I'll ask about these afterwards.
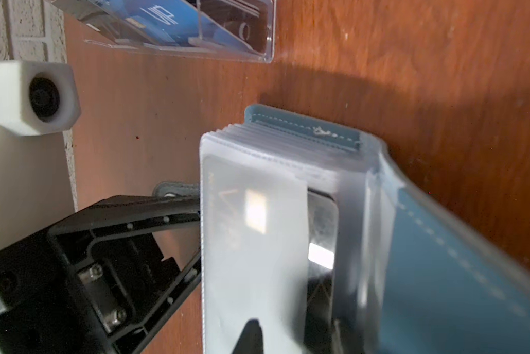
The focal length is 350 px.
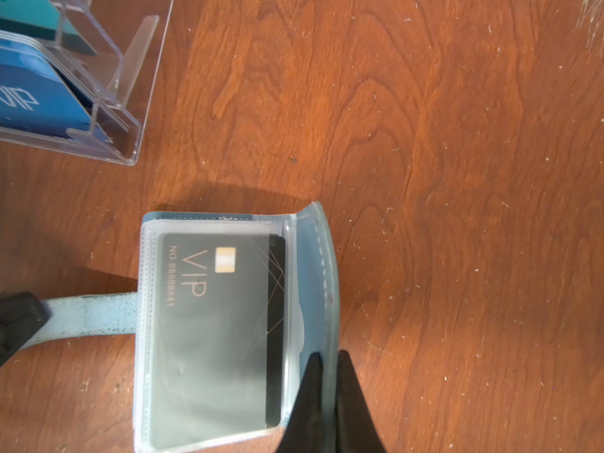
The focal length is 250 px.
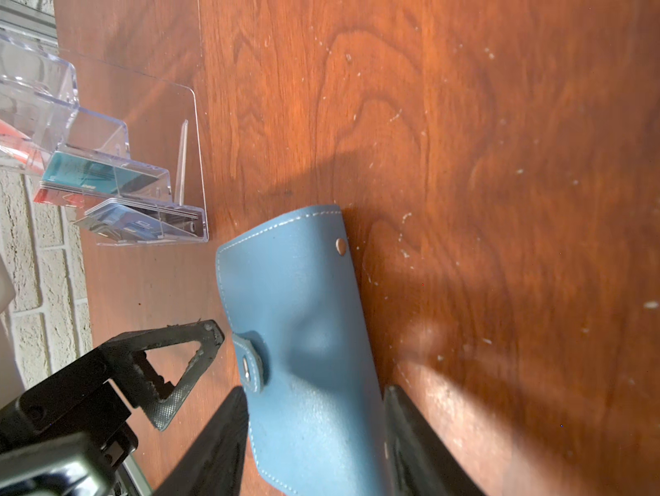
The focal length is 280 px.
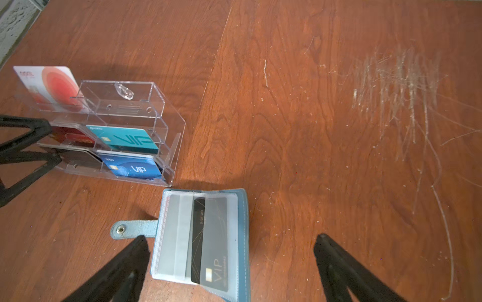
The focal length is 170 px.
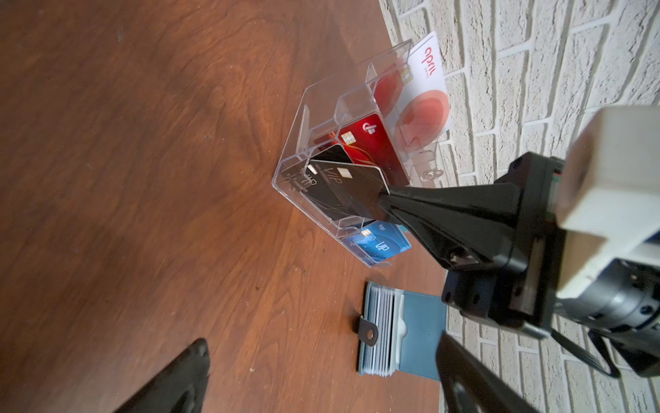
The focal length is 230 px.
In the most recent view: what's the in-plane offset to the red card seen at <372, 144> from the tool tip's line The alignment correction needed for the red card seen at <372, 144> in the gripper's frame is 40 mm to the right and 53 mm up.
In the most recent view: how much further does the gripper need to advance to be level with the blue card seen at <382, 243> The fingertips would draw even with the blue card seen at <382, 243> after a forward move of 169 mm.
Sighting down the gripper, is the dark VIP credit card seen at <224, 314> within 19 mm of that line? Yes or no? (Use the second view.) no
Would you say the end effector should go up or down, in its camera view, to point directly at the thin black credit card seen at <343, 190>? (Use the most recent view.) Aiming the end effector at the thin black credit card seen at <343, 190> requires, in the camera image, a move up.
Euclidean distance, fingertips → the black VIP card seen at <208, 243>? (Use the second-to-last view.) From the fingertips, the distance to the black VIP card seen at <208, 243> comes to 116 mm.
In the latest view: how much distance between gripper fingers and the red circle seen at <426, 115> Distance from the fingertips to the red circle seen at <426, 115>: 193 mm.
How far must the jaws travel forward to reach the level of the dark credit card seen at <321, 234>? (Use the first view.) The dark credit card seen at <321, 234> lies ahead of the gripper tips, along the gripper axis, by 7 mm.
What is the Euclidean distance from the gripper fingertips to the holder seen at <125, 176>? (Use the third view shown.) The straight-line distance between the gripper tips and the holder seen at <125, 176> is 162 mm.
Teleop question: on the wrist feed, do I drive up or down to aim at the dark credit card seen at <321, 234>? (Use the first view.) To point right at the dark credit card seen at <321, 234>, the image-frame shift for the gripper is up.
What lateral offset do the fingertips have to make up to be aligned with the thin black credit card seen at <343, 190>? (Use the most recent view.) With respect to the gripper tips, the lateral displacement of the thin black credit card seen at <343, 190> is 18 mm to the right.
